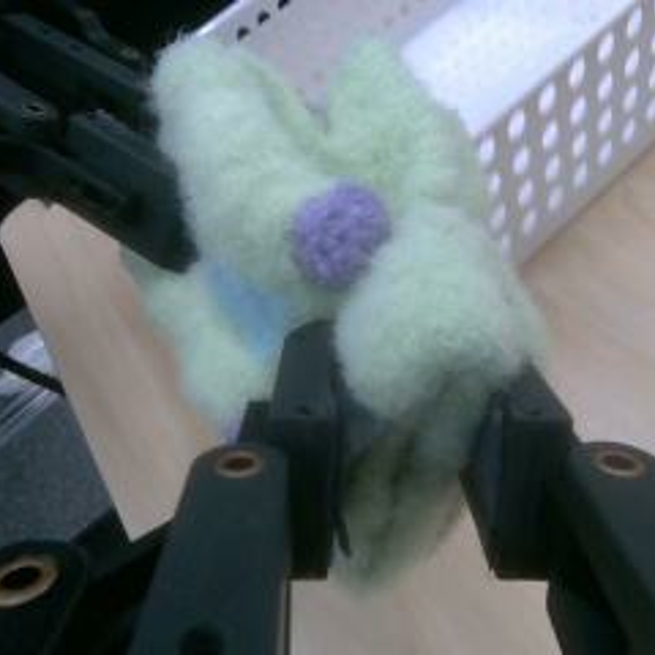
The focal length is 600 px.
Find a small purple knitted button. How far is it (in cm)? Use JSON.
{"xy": [342, 233], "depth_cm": 8.3}
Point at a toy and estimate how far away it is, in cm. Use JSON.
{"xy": [361, 274], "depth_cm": 8.4}
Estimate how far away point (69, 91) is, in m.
0.17
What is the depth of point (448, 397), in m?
0.08
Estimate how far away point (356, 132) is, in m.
0.10
